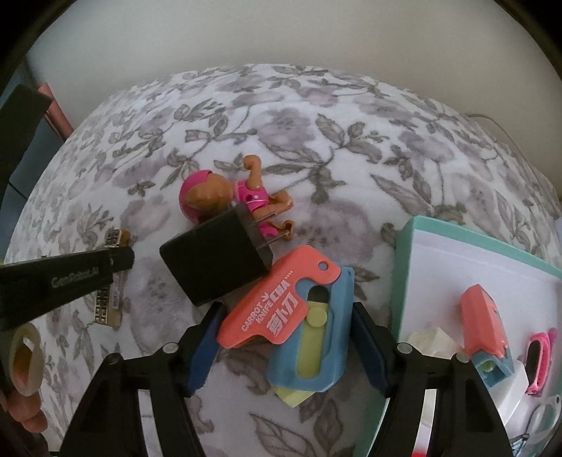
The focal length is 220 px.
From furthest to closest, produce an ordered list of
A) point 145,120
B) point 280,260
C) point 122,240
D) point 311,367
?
point 145,120 → point 122,240 → point 280,260 → point 311,367

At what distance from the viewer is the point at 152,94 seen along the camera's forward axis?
0.292m

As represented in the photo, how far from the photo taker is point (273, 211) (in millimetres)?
129

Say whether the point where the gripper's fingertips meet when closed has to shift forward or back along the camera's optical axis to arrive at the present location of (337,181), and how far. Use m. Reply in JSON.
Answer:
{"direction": "forward", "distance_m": 0.030}

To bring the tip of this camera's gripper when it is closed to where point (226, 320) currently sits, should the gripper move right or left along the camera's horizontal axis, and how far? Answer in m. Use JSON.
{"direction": "left", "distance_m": 0.030}

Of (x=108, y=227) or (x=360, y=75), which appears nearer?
(x=108, y=227)

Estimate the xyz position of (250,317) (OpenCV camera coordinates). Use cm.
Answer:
(-1.6, 3.3, 9.7)

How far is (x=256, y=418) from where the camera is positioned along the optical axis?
0.328 ft

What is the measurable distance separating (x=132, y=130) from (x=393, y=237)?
0.371 meters

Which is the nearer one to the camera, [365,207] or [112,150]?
[365,207]

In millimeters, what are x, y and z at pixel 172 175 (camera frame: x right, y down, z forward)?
(-107, -68, 178)

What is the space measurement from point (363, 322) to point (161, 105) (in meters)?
0.397

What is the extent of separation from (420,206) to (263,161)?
0.441ft

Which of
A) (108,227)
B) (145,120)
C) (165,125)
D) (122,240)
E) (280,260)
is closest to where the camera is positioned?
(280,260)

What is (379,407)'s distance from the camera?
0.081m

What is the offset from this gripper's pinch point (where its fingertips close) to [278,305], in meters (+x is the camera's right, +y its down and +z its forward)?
(-0.004, -0.009, -0.029)

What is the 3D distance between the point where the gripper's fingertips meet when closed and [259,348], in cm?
3.0

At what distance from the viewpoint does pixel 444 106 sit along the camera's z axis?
8.40 inches

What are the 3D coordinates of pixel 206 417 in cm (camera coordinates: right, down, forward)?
(-5.0, 10.9, 10.0)

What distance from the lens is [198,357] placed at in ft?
0.240

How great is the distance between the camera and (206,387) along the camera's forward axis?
10.9cm

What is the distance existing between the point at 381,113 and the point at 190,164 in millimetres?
216

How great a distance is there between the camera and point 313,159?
0.170 meters

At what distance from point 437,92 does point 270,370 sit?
1.438 ft

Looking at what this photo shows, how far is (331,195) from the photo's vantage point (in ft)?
0.505

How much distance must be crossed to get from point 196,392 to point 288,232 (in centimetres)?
12.2

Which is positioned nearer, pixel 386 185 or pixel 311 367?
pixel 311 367
